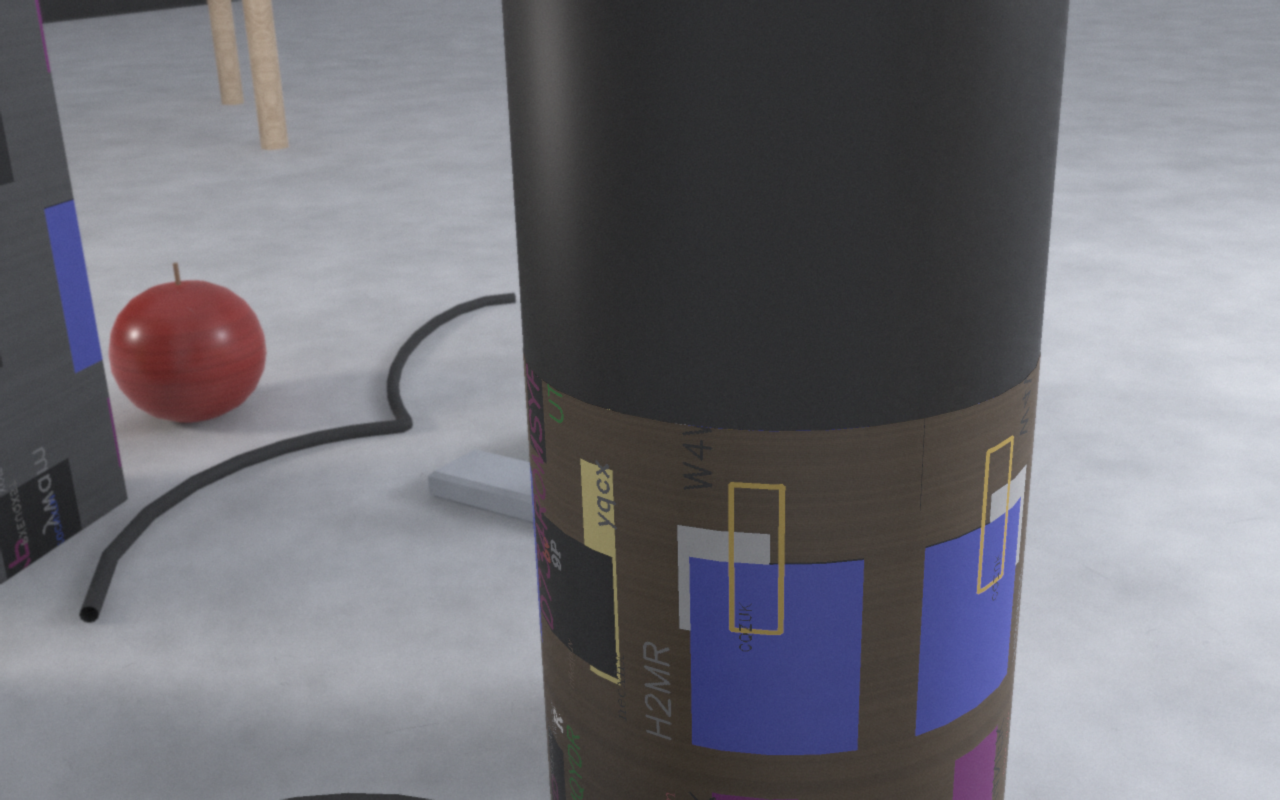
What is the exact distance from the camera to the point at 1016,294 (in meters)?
0.197

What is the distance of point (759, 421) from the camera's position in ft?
0.619

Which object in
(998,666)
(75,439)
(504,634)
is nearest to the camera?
(998,666)

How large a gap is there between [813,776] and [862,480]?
0.168ft

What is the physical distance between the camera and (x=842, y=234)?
17.9 cm

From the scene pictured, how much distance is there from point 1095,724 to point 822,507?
23.1 centimetres

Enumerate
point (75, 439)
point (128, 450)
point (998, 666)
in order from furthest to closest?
point (128, 450)
point (75, 439)
point (998, 666)

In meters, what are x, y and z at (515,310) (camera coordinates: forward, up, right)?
(0.793, 0.054, -0.075)

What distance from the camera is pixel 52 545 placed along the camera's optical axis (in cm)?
50.7

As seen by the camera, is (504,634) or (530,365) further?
(504,634)

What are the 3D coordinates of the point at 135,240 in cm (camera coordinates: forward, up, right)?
(99.3, 12.0, -37.9)

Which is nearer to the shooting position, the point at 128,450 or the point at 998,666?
the point at 998,666

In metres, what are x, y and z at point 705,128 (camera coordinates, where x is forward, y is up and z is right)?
(0.176, 0.036, 0.009)

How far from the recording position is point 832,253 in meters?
0.180

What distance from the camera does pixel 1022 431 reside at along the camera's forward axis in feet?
0.689

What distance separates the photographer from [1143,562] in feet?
1.556

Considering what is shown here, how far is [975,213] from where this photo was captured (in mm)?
185

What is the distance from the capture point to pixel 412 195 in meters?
1.121

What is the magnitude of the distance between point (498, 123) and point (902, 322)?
52.97 inches

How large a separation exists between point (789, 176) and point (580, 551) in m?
0.072

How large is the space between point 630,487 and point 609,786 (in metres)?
0.058

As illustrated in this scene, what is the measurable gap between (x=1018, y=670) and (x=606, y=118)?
0.286 m

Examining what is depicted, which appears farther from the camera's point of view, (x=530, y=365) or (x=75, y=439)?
(x=75, y=439)
